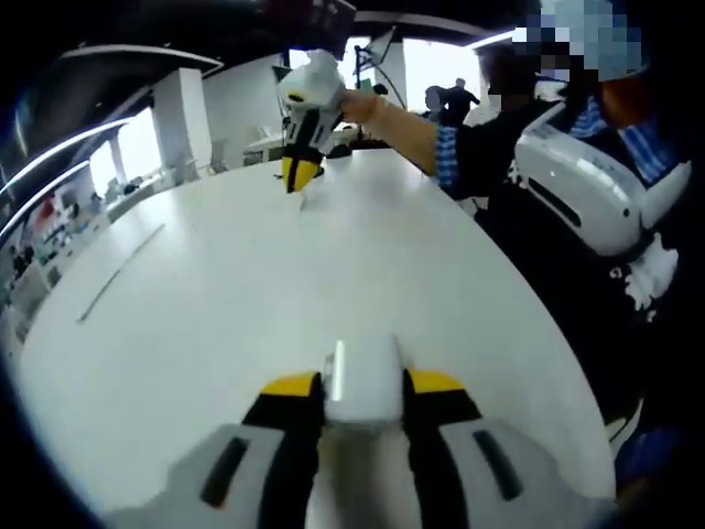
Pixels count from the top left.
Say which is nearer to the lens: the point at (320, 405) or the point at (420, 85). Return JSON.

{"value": "point at (320, 405)"}

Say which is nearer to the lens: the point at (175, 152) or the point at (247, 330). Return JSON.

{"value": "point at (247, 330)"}

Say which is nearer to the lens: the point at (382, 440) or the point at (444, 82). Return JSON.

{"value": "point at (382, 440)"}

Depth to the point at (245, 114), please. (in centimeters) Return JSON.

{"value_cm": 369}

